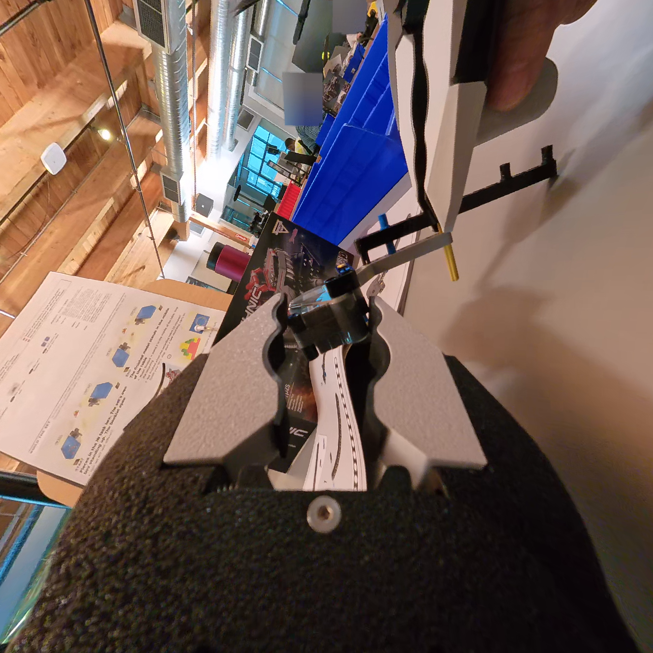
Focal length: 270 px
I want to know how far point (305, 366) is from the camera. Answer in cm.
32.8 cm
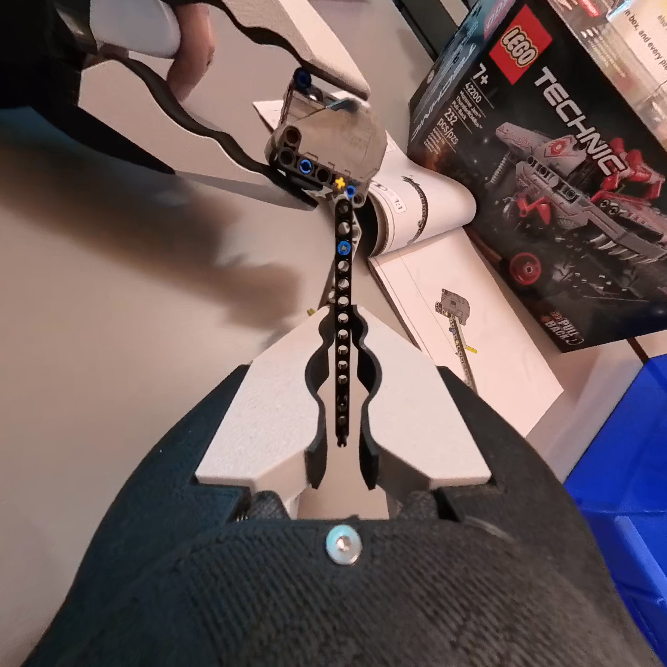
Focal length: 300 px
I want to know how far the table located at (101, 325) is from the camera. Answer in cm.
17.3 cm
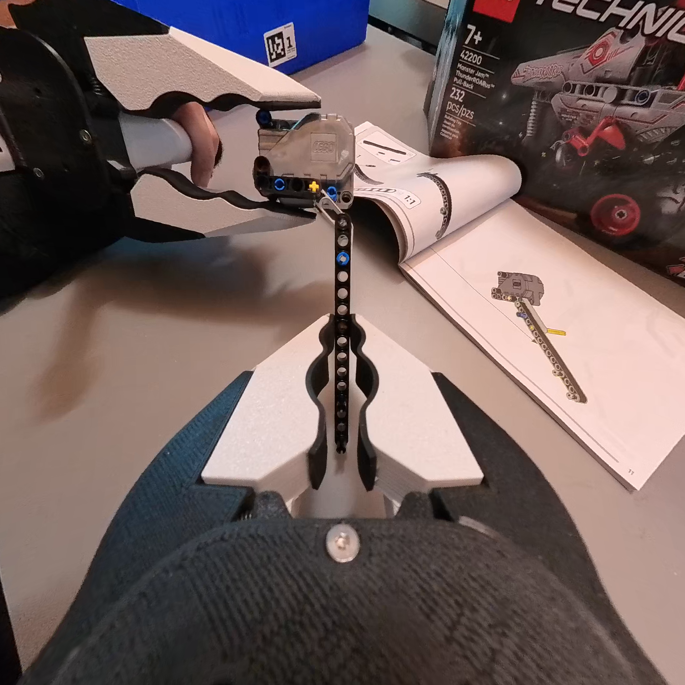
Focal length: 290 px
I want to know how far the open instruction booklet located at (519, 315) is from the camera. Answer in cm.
20.9 cm
